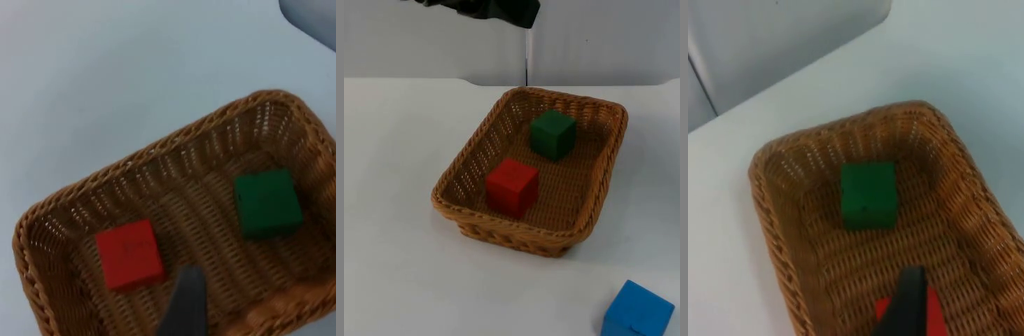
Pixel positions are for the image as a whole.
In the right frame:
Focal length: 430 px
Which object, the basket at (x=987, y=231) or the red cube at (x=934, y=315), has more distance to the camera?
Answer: the basket
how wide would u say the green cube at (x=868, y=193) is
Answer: 5.0 cm
